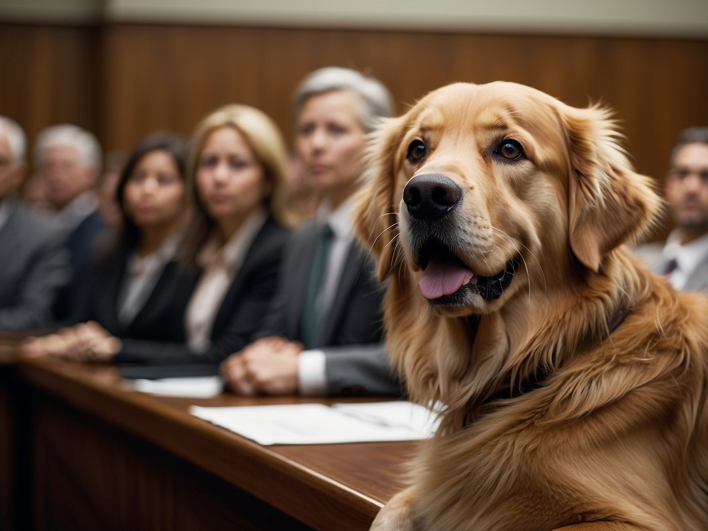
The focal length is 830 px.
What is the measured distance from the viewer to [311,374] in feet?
7.11

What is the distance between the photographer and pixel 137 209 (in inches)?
139

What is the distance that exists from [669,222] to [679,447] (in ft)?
23.1

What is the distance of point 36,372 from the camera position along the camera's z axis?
2.87 metres

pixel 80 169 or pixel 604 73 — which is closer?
pixel 80 169

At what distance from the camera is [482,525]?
1.14 metres

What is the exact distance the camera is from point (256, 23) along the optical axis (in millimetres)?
7713

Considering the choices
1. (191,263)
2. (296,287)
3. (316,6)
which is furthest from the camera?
(316,6)

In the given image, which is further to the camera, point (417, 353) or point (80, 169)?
point (80, 169)

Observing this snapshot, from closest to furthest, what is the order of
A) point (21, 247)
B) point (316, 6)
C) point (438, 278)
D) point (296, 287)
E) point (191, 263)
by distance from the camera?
1. point (438, 278)
2. point (296, 287)
3. point (191, 263)
4. point (21, 247)
5. point (316, 6)

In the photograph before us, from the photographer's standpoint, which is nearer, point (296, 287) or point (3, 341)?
point (296, 287)

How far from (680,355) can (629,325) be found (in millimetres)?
90

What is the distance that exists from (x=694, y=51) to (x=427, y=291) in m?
7.76

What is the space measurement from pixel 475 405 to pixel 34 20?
26.3ft

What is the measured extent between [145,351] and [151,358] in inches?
2.1

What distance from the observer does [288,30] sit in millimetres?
7723

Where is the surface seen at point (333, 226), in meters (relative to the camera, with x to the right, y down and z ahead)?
(-0.06, -0.13, 2.62)

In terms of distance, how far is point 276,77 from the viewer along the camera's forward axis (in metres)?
7.84

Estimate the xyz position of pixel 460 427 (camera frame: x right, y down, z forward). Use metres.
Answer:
(0.17, 0.26, 1.33)

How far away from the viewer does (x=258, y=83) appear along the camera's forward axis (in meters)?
7.86

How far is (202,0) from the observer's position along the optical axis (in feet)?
25.1

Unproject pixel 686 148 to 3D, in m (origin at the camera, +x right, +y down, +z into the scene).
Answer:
(1.61, -0.57, 4.00)

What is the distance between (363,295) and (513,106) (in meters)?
1.09
